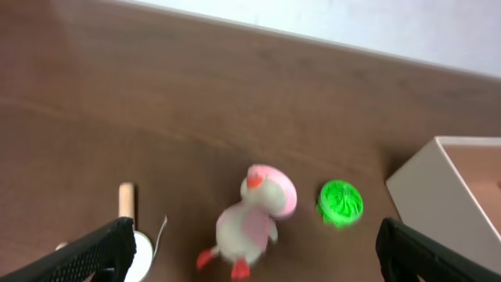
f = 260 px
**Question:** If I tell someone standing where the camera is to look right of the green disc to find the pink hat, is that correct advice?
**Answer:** no

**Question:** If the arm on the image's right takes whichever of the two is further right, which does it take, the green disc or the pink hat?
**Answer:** the green disc

